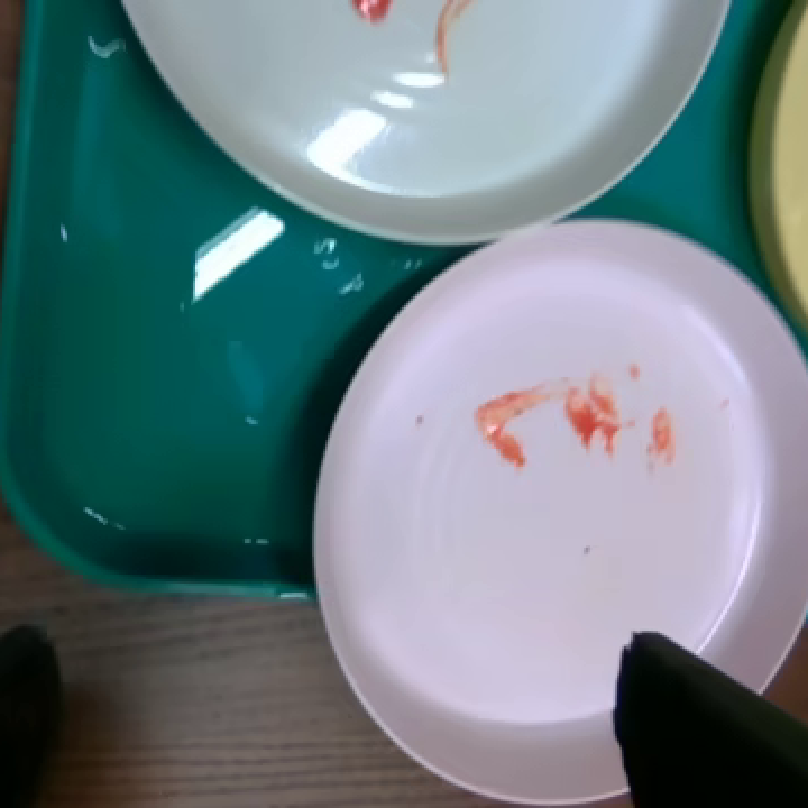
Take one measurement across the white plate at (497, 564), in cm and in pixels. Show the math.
Real size: about 18.7 cm
Opposite edges: (344, 670), (793, 341)
Apparent size = sqrt((793 - 344)^2 + (670 - 341)^2) = 557 px
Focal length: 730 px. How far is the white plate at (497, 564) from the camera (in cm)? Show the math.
Depth = focal length * real size / apparent size = 730 * 18.7 / 557 = 24.5 cm
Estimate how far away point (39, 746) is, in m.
0.09
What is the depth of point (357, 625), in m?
0.23
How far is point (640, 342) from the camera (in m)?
0.25
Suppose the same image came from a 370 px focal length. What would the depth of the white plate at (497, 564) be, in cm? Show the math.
Depth = focal length * real size / apparent size = 370 * 18.7 / 557 = 12.4 cm
